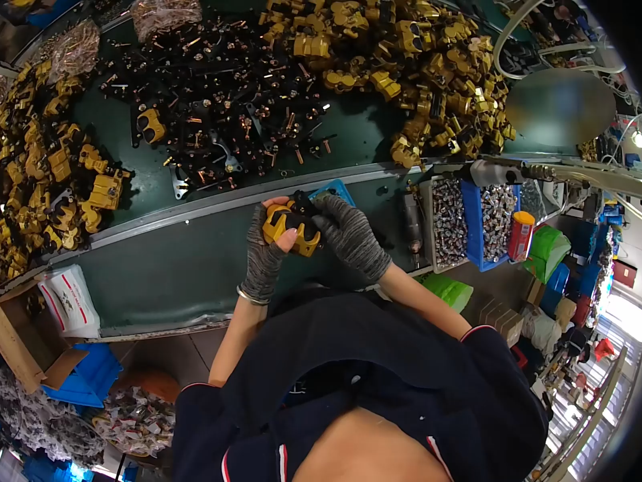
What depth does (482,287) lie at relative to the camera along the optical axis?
1.711m

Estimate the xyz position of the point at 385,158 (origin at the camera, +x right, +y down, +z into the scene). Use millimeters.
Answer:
(163, -201, 570)

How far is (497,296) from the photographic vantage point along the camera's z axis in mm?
1624

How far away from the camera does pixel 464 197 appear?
0.532m

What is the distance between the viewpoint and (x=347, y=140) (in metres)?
0.544

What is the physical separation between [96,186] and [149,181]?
13.1 centimetres

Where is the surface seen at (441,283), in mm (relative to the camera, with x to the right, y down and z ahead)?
(480, 164, 883)

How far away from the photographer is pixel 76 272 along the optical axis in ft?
1.357

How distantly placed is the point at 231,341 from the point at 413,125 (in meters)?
0.600

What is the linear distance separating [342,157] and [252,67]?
292mm

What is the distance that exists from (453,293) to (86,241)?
47.35 inches

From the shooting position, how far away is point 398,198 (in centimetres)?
59.9

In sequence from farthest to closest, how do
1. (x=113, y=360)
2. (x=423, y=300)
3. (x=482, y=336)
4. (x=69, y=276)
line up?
1. (x=113, y=360)
2. (x=69, y=276)
3. (x=423, y=300)
4. (x=482, y=336)

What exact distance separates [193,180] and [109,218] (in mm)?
248

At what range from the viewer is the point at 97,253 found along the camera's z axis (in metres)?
0.432

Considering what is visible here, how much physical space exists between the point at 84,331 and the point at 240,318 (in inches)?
23.52

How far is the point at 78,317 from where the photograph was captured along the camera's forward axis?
0.423 metres

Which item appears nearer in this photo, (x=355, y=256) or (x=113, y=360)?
(x=355, y=256)

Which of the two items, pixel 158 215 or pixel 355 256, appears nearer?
pixel 355 256

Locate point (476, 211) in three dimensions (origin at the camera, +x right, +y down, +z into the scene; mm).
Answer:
(370, -70, 496)

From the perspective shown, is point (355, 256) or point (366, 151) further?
point (366, 151)

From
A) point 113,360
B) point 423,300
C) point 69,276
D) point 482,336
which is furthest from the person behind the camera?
point 113,360

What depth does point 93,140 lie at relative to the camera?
36.9cm
